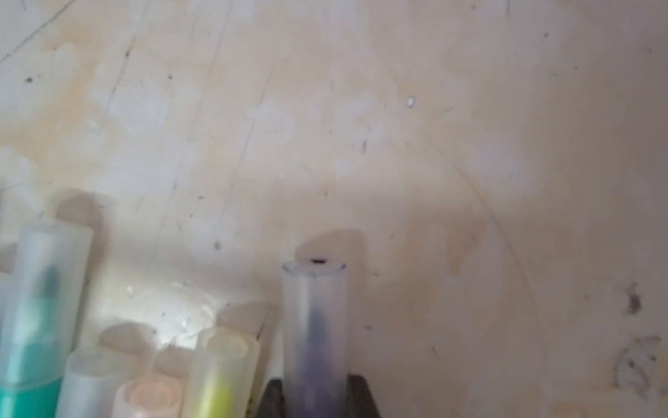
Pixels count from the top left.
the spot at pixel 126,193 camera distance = 10 cm
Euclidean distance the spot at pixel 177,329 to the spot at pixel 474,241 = 8 cm
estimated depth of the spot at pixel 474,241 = 10 cm
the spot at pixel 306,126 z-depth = 10 cm
